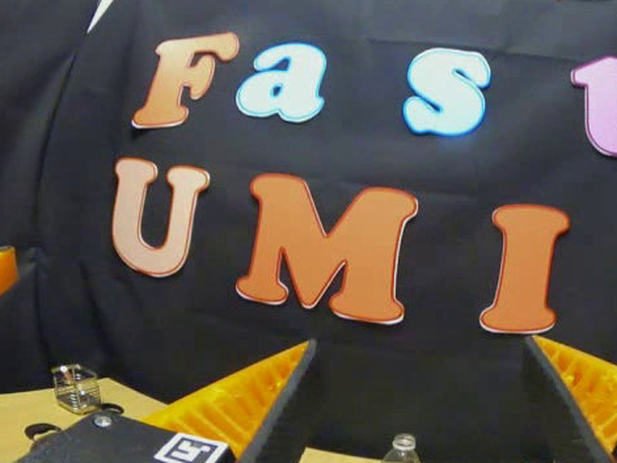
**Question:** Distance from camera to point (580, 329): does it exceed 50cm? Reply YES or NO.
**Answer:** YES.

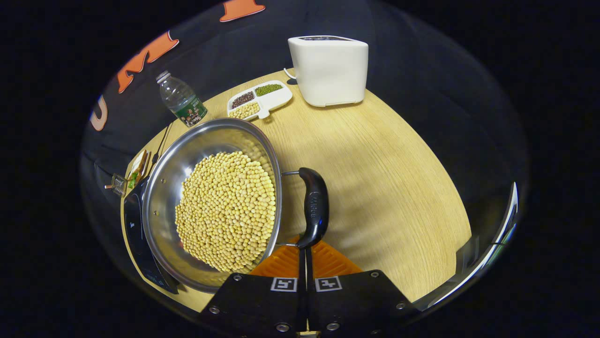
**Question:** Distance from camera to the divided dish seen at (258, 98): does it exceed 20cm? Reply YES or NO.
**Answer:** YES.

